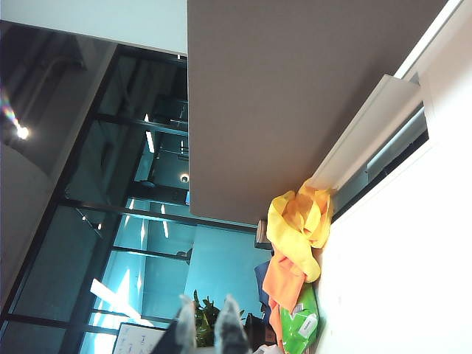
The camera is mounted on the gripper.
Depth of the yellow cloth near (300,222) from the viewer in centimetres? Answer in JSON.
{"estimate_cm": 80.4}
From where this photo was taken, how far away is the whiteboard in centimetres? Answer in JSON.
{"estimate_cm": 229.7}
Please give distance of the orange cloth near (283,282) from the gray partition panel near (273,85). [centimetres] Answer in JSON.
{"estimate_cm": 46.4}
